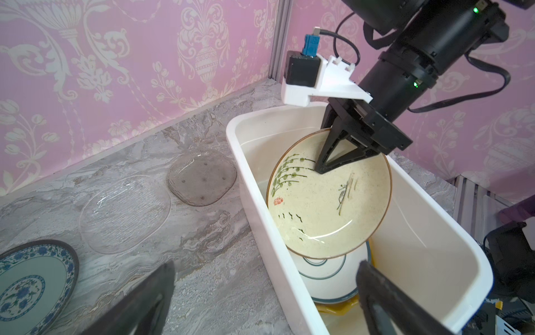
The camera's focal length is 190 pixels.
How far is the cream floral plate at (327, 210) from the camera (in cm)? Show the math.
True size ≈ 16.3 cm
Opposite edges: (272, 173), (380, 222)
Apparent size = √((380 − 272)² + (222 − 173)²) = 119 px
Distance from the camera = focal length × true size / apparent size = 190 × 16.3 / 119 = 26.0 cm
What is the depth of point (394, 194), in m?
0.295
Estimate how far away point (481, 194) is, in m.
0.528
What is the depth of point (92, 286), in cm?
29.7
